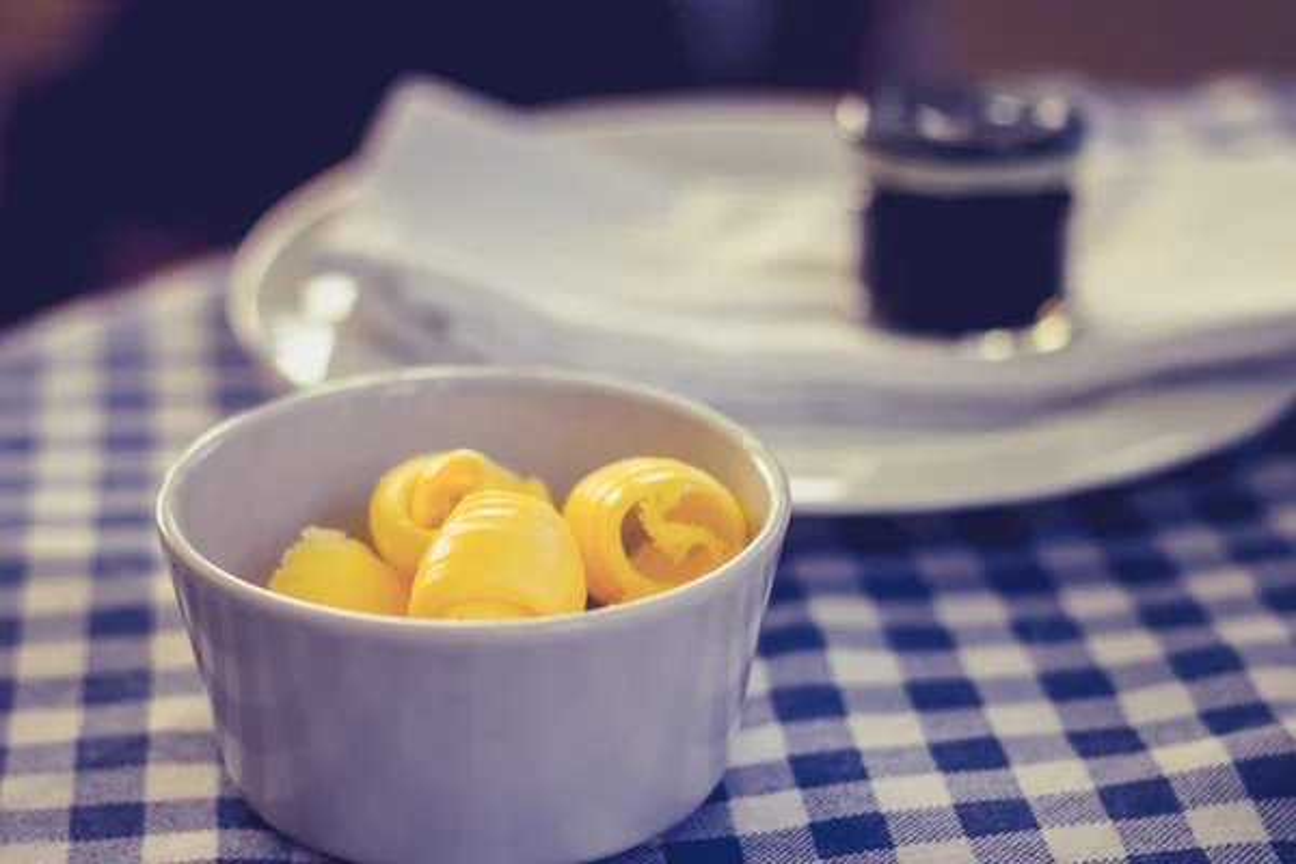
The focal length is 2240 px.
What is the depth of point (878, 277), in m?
0.403
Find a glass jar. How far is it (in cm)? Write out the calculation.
Location: (962, 208)
Edge pixels: (960, 335), (964, 85)
Size in pixels = sqrt((964 - 960)^2 + (335 - 85)^2) = 250 px
Actual size ≈ 4.4 cm
Distance = focal length * actual size / size in pixels = 2240 * 4.4 / 250 = 39.4 cm
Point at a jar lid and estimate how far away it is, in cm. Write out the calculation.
Location: (962, 124)
Edge pixels: (837, 119), (1083, 128)
Size in pixels = sqrt((1083 - 837)^2 + (128 - 119)^2) = 246 px
Actual size ≈ 4.4 cm
Distance = focal length * actual size / size in pixels = 2240 * 4.4 / 246 = 40.1 cm
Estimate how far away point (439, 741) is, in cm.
26.6
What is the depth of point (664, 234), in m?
0.433
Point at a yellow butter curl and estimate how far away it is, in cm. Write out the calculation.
Location: (655, 528)
Edge pixels: (575, 534), (744, 517)
Size in pixels = sqrt((744 - 575)^2 + (534 - 517)^2) = 170 px
Actual size ≈ 2.2 cm
Distance = focal length * actual size / size in pixels = 2240 * 2.2 / 170 = 29.0 cm
